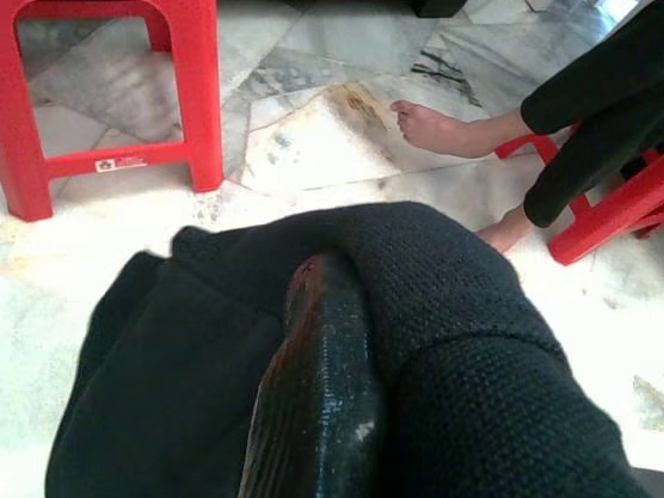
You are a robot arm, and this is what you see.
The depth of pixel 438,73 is 45.7 inches.
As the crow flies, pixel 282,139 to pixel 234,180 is 5.3 inches.
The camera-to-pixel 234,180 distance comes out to 34.5 inches.
